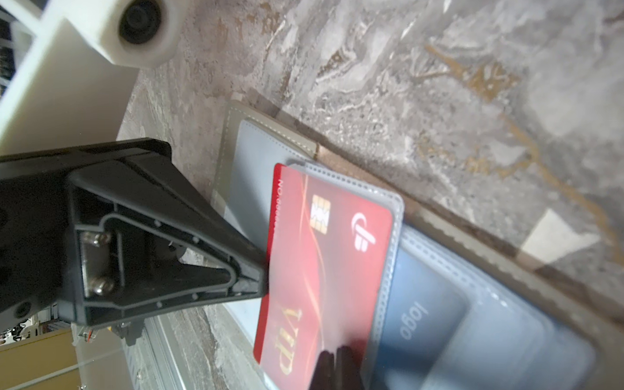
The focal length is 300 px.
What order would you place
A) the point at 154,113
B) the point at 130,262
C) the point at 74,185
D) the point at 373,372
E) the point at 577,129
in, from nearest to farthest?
the point at 577,129 → the point at 373,372 → the point at 74,185 → the point at 130,262 → the point at 154,113

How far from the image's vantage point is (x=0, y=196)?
0.322ft

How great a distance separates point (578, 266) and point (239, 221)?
0.124 metres

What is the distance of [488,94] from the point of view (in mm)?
69

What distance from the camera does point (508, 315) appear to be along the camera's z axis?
61 millimetres

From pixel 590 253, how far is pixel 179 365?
0.869ft

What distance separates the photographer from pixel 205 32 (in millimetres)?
177

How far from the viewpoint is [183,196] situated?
133 millimetres

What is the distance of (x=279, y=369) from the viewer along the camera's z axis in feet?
0.398

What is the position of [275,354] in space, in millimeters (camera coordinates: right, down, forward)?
(-15, 61, 123)

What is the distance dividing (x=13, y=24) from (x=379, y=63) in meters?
0.140

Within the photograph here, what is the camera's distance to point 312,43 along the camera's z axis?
11.3cm

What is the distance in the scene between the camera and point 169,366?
254 mm

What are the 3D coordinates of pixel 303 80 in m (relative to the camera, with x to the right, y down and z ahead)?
(-0.003, -0.042, 0.118)

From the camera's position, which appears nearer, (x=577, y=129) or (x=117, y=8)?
(x=577, y=129)

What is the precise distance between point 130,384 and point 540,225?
427mm

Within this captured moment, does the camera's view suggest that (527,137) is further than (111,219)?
No

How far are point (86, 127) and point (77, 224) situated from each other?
0.149 feet

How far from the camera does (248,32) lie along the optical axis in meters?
0.144

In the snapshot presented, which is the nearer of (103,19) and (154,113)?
(103,19)

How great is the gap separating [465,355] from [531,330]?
0.64 inches

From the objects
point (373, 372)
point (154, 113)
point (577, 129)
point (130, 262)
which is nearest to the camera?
point (577, 129)

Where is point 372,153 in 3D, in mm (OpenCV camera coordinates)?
(20, -13, 95)
